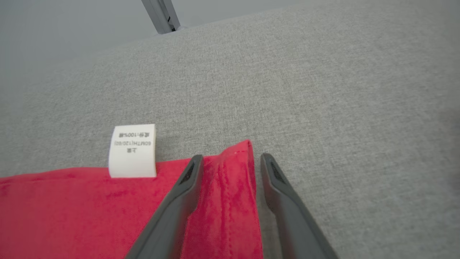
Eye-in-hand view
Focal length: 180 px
Along the camera's axes, how far is it from the small white printed care label @ (131,153) to the red cloth @ (76,213) in each of left/right, up/down and forward/back?
[a] 37 millimeters to the left, 37 millimeters down, 3 millimeters forward [b] 37 millimeters to the right, 37 millimeters up, 3 millimeters forward [c] 37 millimeters to the right, 37 millimeters down, 3 millimeters forward [d] 37 millimeters to the left, 37 millimeters up, 3 millimeters forward
a
width of the small white printed care label @ (131,153) less than 13 millimeters?
[a] No [b] Yes
a
